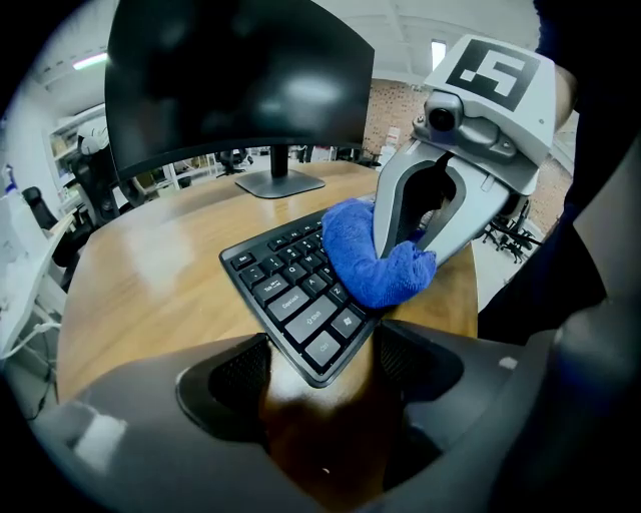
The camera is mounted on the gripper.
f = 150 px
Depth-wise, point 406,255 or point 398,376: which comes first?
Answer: point 398,376
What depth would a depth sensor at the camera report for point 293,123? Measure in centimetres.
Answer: 25.5
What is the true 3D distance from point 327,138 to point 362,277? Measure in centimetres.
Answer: 38.8
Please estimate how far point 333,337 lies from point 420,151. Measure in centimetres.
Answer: 17.5
